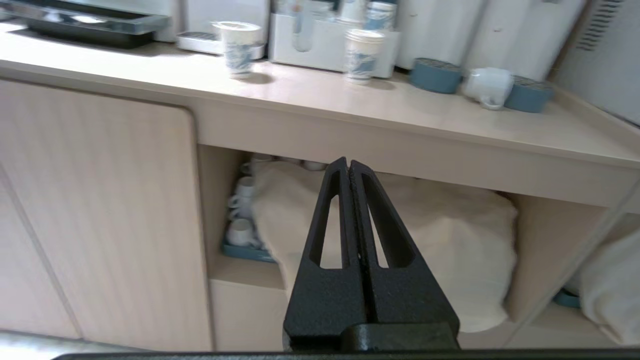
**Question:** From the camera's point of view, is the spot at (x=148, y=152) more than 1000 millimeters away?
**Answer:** Nope

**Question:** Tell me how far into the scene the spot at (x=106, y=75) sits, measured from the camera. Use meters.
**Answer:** ~0.541 meters

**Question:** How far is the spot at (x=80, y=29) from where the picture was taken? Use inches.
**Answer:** ~25.6 inches

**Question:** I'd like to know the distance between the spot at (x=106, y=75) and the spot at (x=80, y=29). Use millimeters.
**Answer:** ~209 millimeters

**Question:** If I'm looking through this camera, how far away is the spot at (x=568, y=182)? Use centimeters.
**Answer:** ~59.7 centimeters

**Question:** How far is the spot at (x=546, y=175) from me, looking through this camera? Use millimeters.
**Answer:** ~592 millimeters

